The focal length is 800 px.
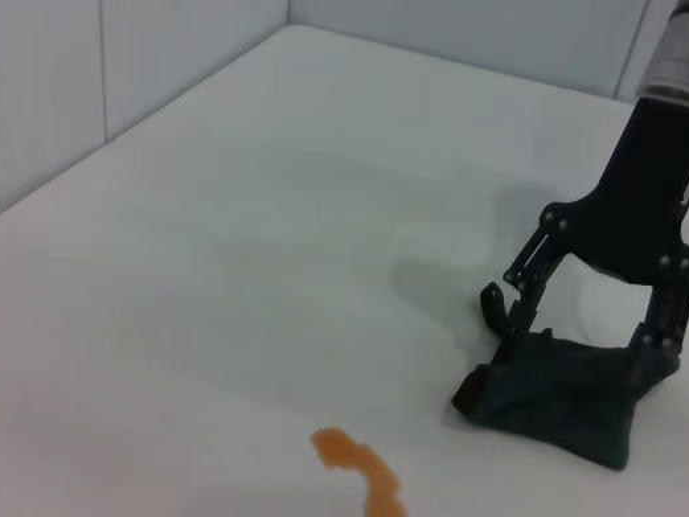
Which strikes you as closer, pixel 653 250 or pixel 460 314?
pixel 653 250

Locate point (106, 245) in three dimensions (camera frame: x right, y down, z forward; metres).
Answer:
(-0.165, -0.009, 0.559)

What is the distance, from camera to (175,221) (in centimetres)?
59.6

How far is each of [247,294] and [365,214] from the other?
0.14m

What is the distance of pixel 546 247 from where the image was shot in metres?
0.47

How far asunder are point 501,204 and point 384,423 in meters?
0.29

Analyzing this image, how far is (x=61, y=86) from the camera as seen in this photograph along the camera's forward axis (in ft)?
1.97

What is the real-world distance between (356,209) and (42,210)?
236 mm

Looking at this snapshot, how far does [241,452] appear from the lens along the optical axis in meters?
0.42

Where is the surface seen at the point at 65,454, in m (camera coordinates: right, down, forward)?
(-0.141, 0.099, 0.408)

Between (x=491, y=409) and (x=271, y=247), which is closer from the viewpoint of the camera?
(x=491, y=409)

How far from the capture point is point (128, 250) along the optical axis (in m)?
0.56

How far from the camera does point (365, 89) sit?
853mm

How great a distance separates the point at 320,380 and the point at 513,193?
12.09 inches

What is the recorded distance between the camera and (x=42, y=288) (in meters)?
0.51

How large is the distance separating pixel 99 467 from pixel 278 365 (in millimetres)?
121

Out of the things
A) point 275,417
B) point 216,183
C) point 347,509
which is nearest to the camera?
point 347,509

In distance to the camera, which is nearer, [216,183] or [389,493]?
[389,493]

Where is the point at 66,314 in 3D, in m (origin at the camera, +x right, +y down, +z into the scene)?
(-0.170, 0.034, 0.495)

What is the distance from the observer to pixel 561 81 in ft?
3.04

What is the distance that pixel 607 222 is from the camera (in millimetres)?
445

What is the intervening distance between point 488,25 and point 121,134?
445 mm

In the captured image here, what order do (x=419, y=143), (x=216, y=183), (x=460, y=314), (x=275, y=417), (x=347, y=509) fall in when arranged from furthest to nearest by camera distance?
(x=419, y=143) → (x=216, y=183) → (x=460, y=314) → (x=275, y=417) → (x=347, y=509)
